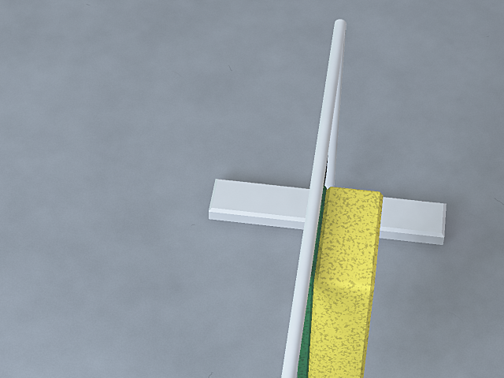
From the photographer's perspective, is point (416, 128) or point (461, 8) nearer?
point (416, 128)

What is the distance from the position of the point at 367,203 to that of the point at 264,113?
0.290m

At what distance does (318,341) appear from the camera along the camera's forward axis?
70.1cm

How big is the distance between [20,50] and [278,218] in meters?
0.264

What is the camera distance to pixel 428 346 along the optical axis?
0.842m

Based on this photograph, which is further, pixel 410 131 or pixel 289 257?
pixel 410 131

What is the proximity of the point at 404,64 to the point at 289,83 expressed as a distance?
9.0cm

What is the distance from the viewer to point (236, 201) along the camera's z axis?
90.4cm

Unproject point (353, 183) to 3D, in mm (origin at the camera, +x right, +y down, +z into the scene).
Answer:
(72, -4, 930)

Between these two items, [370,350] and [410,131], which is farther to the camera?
[410,131]

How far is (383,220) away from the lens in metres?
0.893

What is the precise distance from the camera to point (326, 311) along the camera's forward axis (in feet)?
2.232

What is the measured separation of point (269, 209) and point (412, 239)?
9.8 cm

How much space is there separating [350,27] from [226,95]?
122 mm

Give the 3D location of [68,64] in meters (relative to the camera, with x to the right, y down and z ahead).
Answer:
(-0.140, -0.095, 1.009)

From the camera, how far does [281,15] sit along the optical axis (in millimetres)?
1045

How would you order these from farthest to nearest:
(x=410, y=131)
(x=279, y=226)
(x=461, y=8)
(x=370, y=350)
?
(x=461, y=8)
(x=410, y=131)
(x=279, y=226)
(x=370, y=350)

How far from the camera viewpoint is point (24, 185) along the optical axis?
3.049 feet

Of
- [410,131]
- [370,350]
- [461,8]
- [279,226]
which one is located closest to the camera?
[370,350]

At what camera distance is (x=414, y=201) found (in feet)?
2.966

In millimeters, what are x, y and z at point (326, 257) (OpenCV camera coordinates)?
(38, 35, 673)

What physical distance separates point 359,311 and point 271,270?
20.9 centimetres

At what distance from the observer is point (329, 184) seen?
34.64 inches
